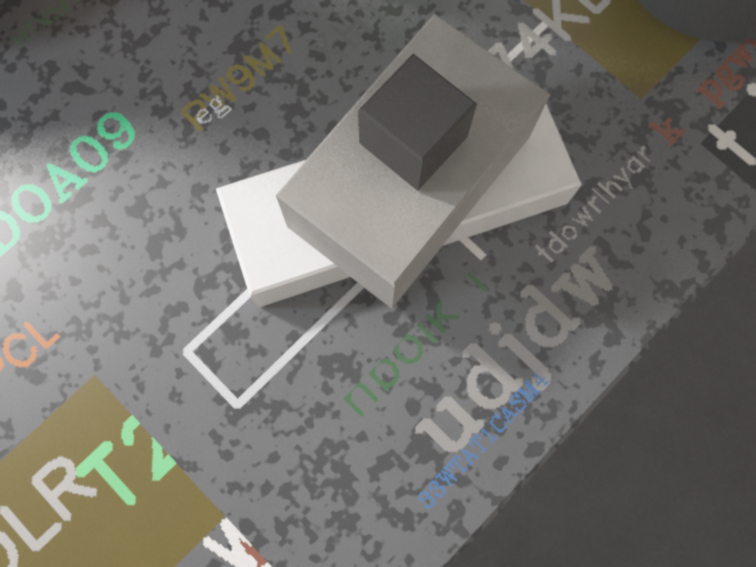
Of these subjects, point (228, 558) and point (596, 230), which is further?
point (596, 230)

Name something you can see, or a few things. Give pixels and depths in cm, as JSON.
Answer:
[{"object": "cube", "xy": [415, 121], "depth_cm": 20.6}]

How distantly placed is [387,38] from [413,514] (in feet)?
0.60

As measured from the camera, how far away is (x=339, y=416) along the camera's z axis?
26.5cm

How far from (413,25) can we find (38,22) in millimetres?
151

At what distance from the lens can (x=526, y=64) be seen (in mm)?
298

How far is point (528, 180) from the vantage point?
0.862ft

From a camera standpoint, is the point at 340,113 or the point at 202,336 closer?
the point at 202,336

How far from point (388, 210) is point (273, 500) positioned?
110 mm

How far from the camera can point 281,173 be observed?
0.862ft

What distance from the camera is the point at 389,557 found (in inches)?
10.00

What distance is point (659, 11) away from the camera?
0.29 meters

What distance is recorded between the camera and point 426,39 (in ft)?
0.78

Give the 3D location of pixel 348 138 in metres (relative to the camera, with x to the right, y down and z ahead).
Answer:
(-0.009, -0.045, 0.230)

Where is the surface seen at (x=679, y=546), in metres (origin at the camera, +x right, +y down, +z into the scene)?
(0.442, 0.387, 1.093)

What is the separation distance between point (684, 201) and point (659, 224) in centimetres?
1.4

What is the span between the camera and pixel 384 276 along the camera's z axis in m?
0.22

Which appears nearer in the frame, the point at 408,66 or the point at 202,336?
the point at 408,66
